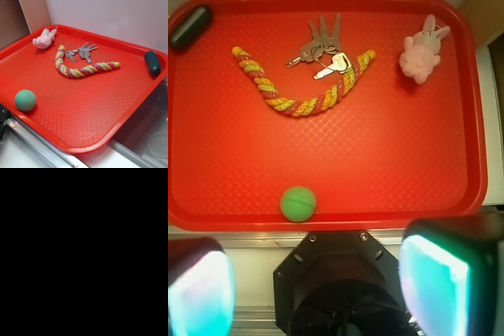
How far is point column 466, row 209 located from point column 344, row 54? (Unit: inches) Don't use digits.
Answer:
ten inches
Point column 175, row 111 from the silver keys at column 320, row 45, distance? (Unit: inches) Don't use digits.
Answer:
eight inches
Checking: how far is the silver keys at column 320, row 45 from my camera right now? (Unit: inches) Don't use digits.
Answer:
eleven inches
